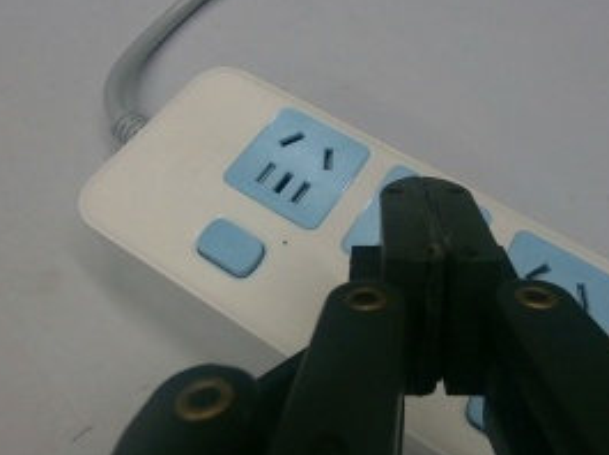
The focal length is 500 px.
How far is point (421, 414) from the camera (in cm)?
12.1
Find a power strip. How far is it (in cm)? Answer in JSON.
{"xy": [233, 196], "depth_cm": 14.7}
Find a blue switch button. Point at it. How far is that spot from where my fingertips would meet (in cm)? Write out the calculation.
Where the fingertips would meet: at (415, 219), depth ≈ 11.2 cm
Blue switch button: at (228, 247), depth ≈ 13.8 cm
Forward = object depth − fingertip depth = 13.8 − 11.2 = 2.6 cm
Right of the fingertips ≈ -5.0 cm
Down from the fingertips ≈ 0.9 cm
Total distance = √(forward² + right² + down²) = √(2.6² + (-5.0)² + 0.9²) = 5.7 cm
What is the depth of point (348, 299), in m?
0.07
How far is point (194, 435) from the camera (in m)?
0.05
